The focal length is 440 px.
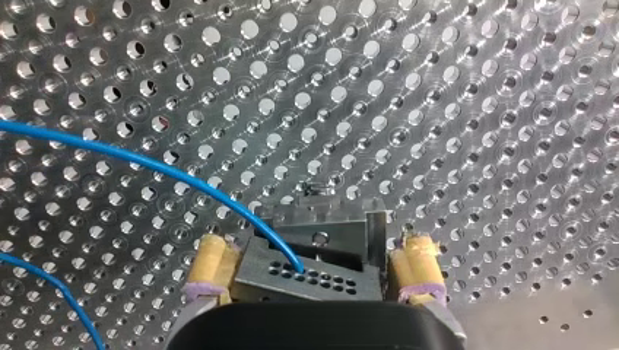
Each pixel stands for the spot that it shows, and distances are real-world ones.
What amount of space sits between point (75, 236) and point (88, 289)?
0.04 m

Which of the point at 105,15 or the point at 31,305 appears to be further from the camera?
the point at 31,305

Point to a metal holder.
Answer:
(373, 232)

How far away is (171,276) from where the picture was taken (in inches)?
11.24

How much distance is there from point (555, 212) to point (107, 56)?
0.27m

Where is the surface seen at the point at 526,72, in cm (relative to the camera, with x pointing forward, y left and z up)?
(23.5, -11.4, 6.1)

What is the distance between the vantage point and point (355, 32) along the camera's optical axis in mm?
225

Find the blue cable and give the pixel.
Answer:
(148,162)

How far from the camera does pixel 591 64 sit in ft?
0.77

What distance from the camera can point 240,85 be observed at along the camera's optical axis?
0.770 feet

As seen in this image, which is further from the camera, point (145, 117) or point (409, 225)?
point (409, 225)

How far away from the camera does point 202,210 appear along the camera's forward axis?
0.872 feet

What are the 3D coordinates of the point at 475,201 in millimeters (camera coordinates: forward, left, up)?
(266, -99, -9)

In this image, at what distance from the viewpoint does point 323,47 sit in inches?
8.97

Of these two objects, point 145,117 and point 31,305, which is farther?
point 31,305

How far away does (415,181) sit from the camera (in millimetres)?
260

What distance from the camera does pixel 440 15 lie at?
22.3 cm

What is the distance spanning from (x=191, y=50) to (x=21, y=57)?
88 millimetres

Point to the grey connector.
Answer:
[307,276]

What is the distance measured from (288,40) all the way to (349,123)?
55 millimetres
